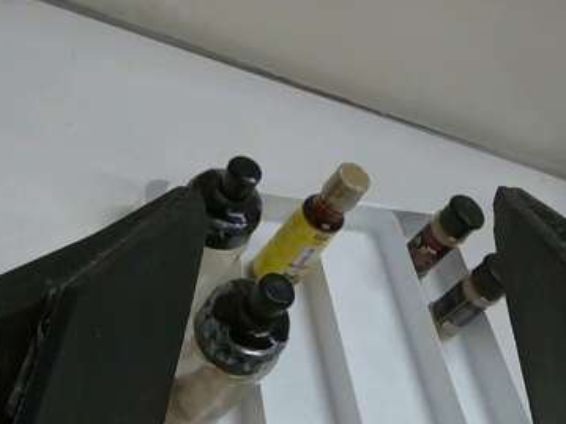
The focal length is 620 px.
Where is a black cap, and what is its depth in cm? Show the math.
Position in the image: (459, 218)
Edge pixels: (447, 232), (475, 204)
Size in pixels = √((475 − 447)² + (232 − 204)²) = 40 px
Actual size ≈ 3.9 cm
Distance = focal length × actual size ÷ size in pixels = 620 × 3.9 ÷ 40 = 60.5 cm
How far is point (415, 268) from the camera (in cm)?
63.7
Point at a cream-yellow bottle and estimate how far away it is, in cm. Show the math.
Position in the image: (309, 229)
Edge pixels: (295, 211), (330, 240)
Size in pixels = √((330 − 295)² + (240 − 211)²) = 45 px
Actual size ≈ 3.6 cm
Distance = focal length × actual size ÷ size in pixels = 620 × 3.6 ÷ 45 = 49.6 cm
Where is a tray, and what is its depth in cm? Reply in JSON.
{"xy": [372, 407], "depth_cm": 51.9}
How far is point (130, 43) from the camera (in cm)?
65.6
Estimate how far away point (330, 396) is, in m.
0.504
